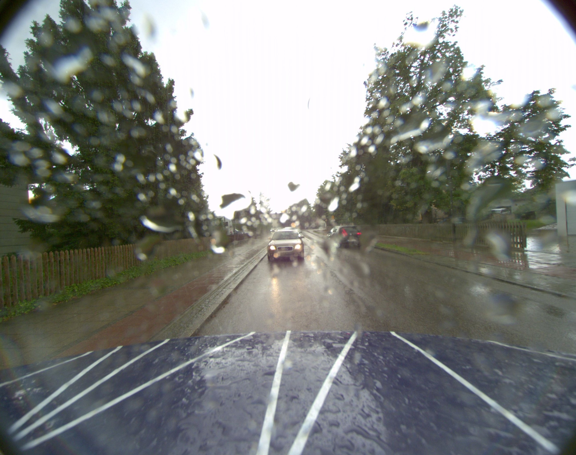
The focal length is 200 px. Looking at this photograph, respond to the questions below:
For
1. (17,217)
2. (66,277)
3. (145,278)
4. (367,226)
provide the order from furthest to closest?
(367,226)
(17,217)
(145,278)
(66,277)

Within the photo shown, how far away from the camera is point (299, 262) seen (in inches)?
373

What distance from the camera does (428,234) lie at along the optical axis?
1257 centimetres

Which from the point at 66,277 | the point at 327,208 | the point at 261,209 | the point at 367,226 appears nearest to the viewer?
the point at 66,277

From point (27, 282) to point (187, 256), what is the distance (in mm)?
5359

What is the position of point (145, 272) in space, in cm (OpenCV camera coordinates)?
(-483, 143, 680)

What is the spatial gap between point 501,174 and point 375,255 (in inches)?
404

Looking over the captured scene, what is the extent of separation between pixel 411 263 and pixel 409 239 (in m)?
7.46

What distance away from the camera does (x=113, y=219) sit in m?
6.62

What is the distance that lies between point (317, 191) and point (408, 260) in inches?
1601

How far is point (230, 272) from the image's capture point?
7.17 m

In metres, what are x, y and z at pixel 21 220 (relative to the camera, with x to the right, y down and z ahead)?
(-10.27, -0.35, 7.77)

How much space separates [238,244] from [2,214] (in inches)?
535

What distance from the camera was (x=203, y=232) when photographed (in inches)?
480

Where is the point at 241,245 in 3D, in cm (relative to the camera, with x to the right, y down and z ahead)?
(-467, 154, 1993)

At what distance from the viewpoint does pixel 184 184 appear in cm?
786

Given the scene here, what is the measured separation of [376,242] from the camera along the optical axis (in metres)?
15.5

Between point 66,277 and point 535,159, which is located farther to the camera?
point 535,159

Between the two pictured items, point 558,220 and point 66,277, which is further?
point 558,220

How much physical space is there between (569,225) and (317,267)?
1246cm

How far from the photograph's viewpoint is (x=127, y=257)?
627 cm

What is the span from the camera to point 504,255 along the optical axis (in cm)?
815

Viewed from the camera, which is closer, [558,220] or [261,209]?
[558,220]
